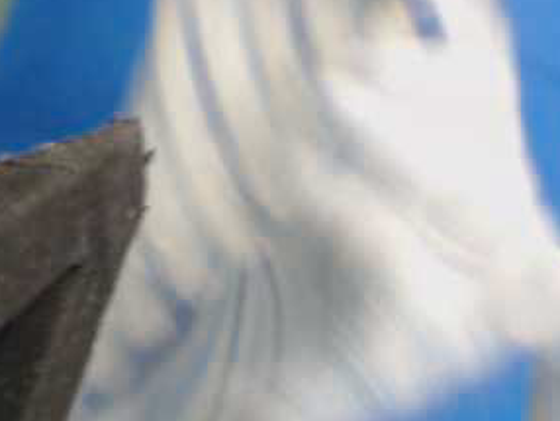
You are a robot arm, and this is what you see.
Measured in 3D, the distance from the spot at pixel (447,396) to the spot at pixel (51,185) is 414 mm.
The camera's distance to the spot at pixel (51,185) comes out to 134 mm.
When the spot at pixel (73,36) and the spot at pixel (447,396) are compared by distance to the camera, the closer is the spot at pixel (447,396).
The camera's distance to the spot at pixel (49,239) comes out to 134 mm.
